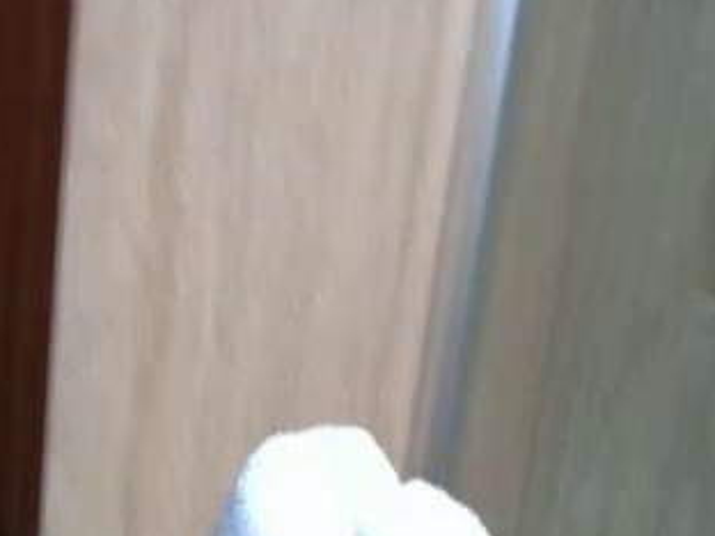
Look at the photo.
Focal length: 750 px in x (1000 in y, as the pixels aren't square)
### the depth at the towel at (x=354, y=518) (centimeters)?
18.9 cm

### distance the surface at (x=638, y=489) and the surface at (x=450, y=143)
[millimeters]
310 mm

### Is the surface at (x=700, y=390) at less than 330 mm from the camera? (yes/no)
no

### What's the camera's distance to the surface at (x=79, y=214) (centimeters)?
38.1 cm

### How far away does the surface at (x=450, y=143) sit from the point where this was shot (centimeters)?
75.3 cm

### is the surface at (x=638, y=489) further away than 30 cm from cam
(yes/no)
yes

